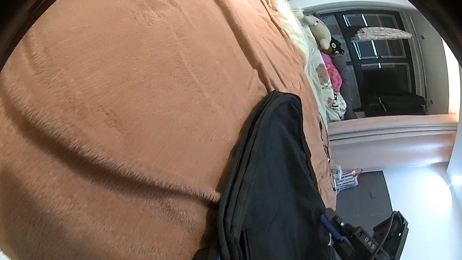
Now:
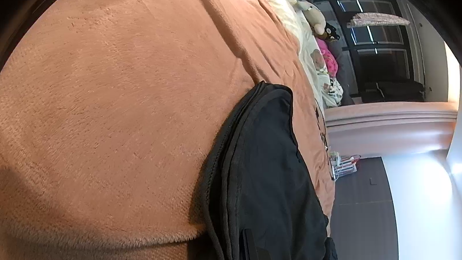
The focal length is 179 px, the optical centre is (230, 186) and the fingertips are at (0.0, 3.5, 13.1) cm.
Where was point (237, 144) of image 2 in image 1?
[256, 135]
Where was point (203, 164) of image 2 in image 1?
[232, 149]
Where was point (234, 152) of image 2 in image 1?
[254, 141]
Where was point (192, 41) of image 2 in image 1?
[221, 50]
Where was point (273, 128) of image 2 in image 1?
[284, 129]
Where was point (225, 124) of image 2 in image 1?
[246, 122]
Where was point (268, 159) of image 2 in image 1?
[279, 156]
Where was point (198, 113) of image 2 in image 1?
[227, 109]
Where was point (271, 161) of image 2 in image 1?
[281, 160]
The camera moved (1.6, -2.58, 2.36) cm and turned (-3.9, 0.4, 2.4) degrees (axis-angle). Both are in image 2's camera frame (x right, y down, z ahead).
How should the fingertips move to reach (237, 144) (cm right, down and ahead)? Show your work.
Match in image 1: (256, 135)
Lens distortion: too large to triangulate
Estimated depth ≈ 13.5 cm
Right of the camera = (x − centre x) × depth ÷ focal length = (237 − 230) × 13.5 ÷ 179 = 0.5 cm
Down from the camera = (y − centre y) × depth ÷ focal length = (144 − 186) × 13.5 ÷ 179 = -3.2 cm
From the fingertips = (right, down, depth) − fingertips = (0.5, -3.2, 13.5) − (0.0, 3.5, 13.1) = (0.5, -6.7, 0.4) cm
Between the fingers? no
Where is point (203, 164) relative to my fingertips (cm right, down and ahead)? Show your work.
Match in image 1: (232, 149)
Lens distortion: small
Without the rotation = (232, 149) rotated by (3.9, -0.4, -2.4) degrees = (229, 136)
Shift in y = 136 − 164 = -28 px
Pixels from centre = 136 − 186 = -50 px
Depth = (focal length × move down − pixels from centre × move ahead) ÷ shift = (179 × (-2.58) − (-50) × 2.36) ÷ (-28) = (-461.82 − (-118)) ÷ (-28) = -343.82 ÷ (-28) = 12.3 cm
Right of the camera = (x − centre x) × depth ÷ focal length = (203 − 230) × 12.3 ÷ 179 = -1.9 cm
Down from the camera = (y − centre y) × depth ÷ focal length = (164 − 186) × 12.3 ÷ 179 = -1.5 cm
From the fingertips = (right, down, depth) − fingertips = (-1.9, -1.5, 12.3) − (0.0, 3.5, 13.1) = (-1.9, -5.0, -0.8) cm
Between the fingers? no
